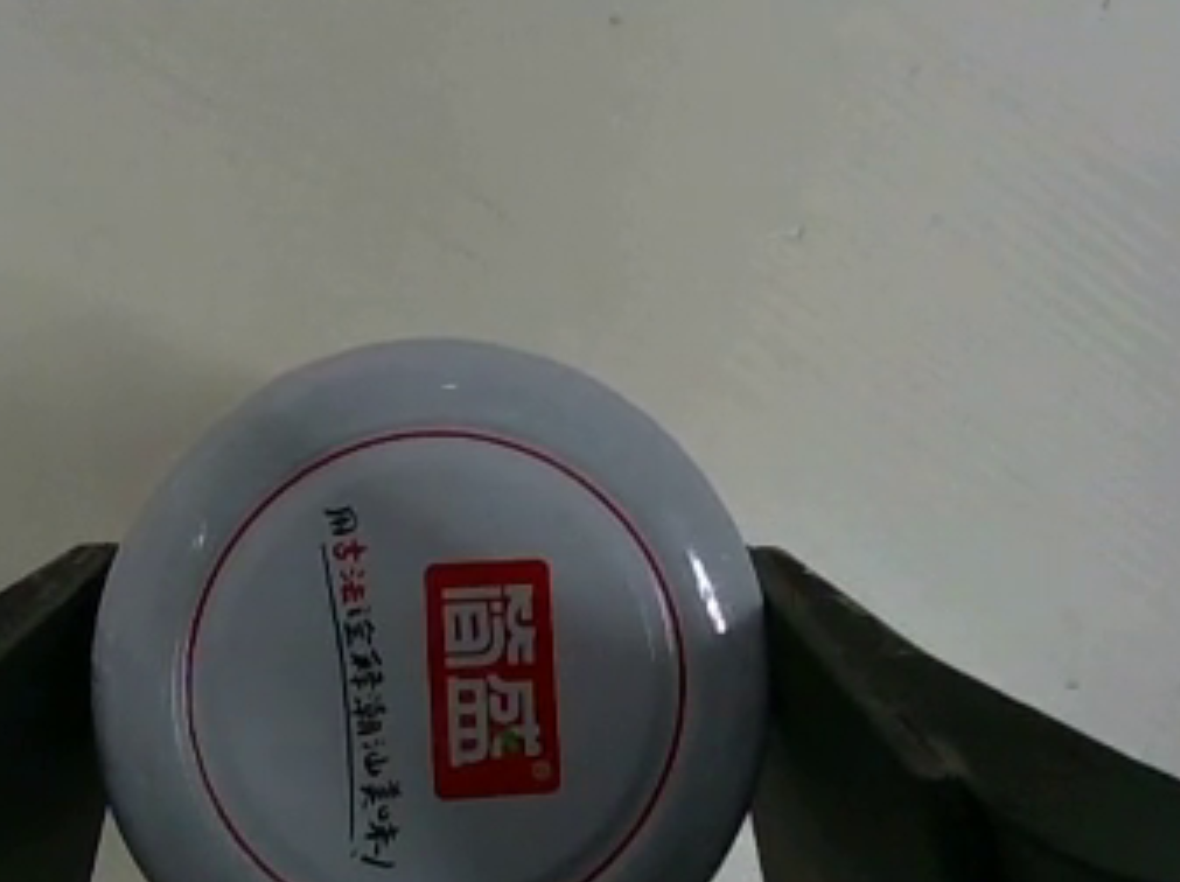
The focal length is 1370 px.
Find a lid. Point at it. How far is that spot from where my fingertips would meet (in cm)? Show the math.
Where the fingertips would meet: at (427, 581), depth ≈ 14.9 cm
Lid: at (432, 698), depth ≈ 11.6 cm
Forward = object depth - fingertip depth = 11.6 - 14.9 = -3.3 cm
Right of the fingertips ≈ 0.1 cm
Down from the fingertips ≈ 0.6 cm
Distance = sqrt(forward^2 + right^2 + down^2) = sqrt((-3.3)^2 + 0.1^2 + 0.6^2) = 3.4 cm
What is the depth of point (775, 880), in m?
0.125
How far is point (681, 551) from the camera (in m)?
0.120
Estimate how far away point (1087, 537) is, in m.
0.236
